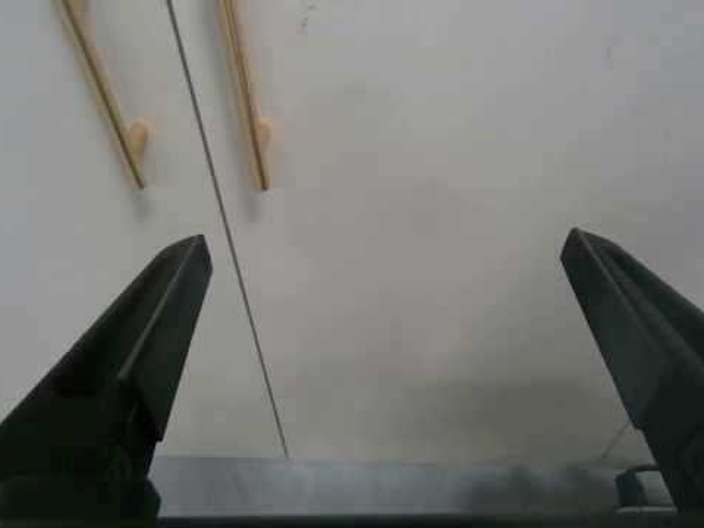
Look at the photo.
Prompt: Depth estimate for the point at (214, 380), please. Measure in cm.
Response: 50

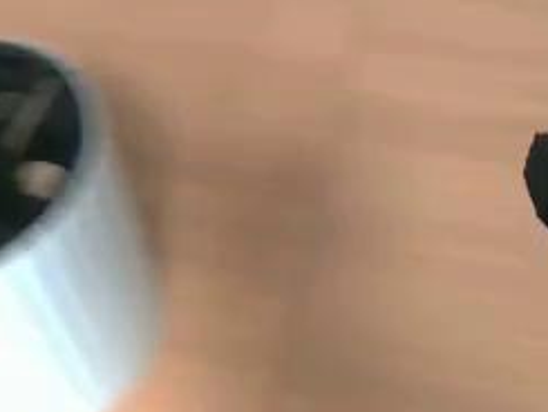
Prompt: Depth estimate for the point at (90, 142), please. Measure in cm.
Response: 35

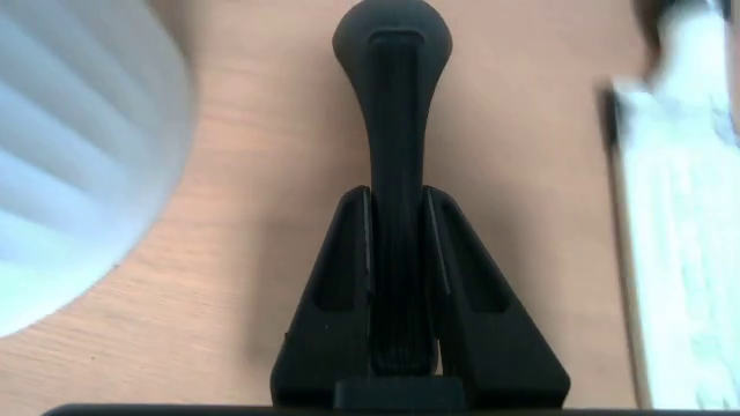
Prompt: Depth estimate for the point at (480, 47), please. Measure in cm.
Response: 23

